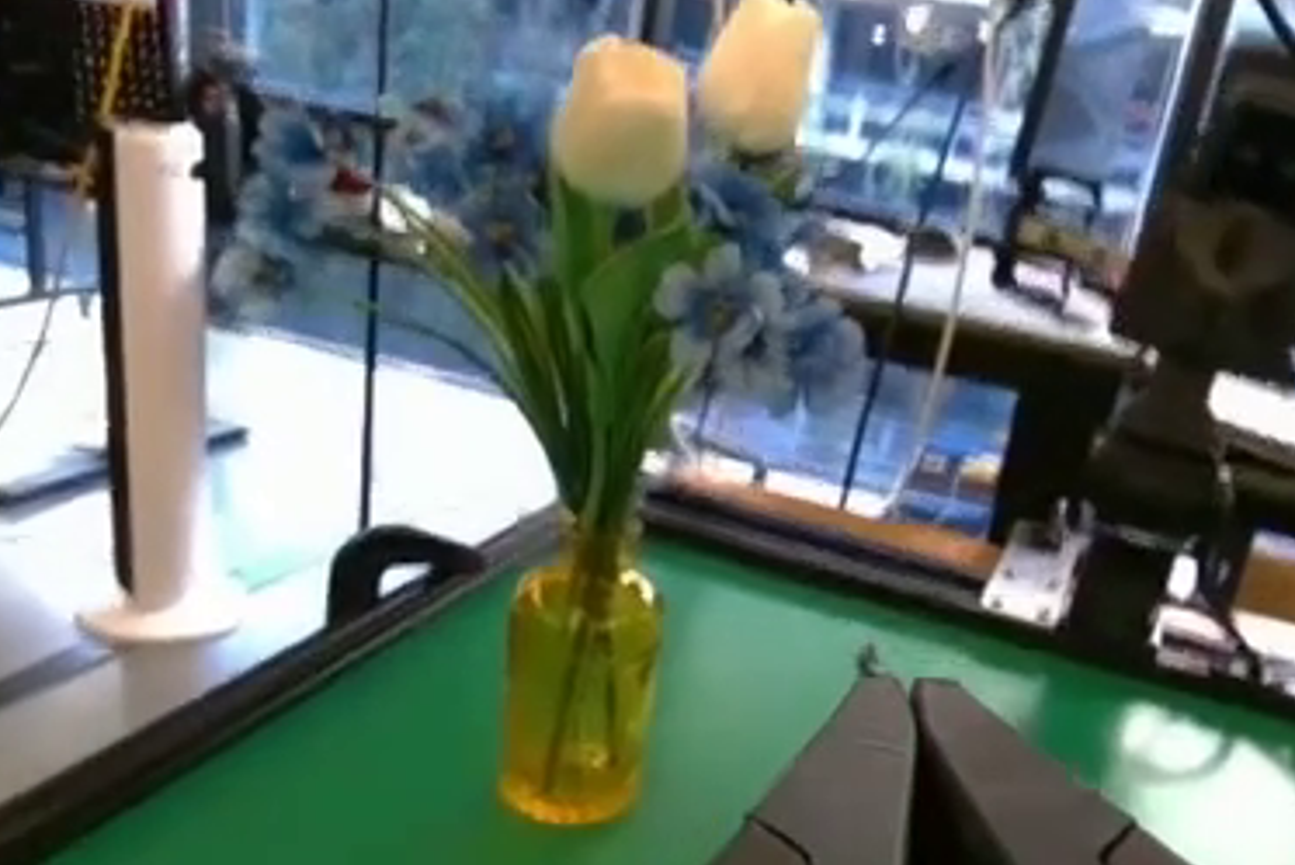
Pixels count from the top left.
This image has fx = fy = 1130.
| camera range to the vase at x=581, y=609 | 46 centimetres |
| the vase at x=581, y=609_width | 6 centimetres |
